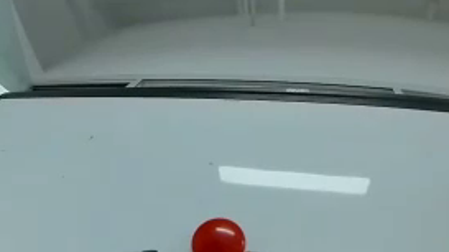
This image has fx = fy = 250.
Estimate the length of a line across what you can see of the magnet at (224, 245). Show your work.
True span ~ 2.9 cm
Edges: (191, 245), (245, 245)
Apparent span = 245 - 191 = 54 px
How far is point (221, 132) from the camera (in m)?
0.21
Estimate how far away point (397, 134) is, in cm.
16.9
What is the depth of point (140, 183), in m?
0.18
